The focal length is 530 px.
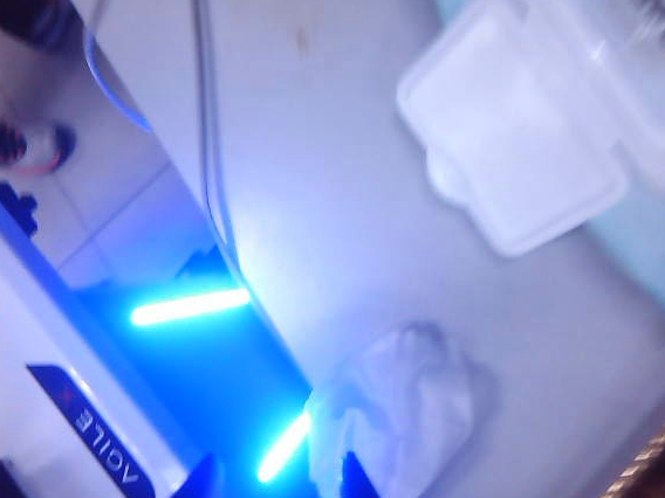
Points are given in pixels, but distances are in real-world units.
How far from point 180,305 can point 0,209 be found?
0.29 meters

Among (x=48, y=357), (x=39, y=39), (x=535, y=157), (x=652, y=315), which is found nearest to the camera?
(x=535, y=157)

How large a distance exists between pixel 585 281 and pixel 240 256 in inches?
7.42

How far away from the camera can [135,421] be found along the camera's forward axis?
0.37 meters

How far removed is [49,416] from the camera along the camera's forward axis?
38.6 centimetres

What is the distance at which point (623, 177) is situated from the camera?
0.20 m

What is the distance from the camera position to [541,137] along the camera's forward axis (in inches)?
8.62

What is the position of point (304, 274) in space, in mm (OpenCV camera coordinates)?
(-16, 15, 307)

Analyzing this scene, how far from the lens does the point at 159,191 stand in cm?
123.0

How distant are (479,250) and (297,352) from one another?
0.397 ft

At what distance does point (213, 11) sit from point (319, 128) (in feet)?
0.30

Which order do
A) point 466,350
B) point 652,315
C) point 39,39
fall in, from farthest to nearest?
point 39,39 > point 466,350 > point 652,315

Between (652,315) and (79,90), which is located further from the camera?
(79,90)

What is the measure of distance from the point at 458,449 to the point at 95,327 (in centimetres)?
27.0

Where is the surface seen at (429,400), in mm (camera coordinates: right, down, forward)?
(48, 76, 267)

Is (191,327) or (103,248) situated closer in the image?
(191,327)

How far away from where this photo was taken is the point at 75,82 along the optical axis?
4.200ft

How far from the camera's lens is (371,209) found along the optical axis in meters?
0.29

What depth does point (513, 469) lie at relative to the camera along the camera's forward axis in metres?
0.28

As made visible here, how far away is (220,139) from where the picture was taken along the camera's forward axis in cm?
31.5

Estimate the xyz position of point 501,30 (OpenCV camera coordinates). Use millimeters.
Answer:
(67, -86, 212)

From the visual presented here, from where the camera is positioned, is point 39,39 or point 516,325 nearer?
point 516,325

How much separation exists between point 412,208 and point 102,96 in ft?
3.88
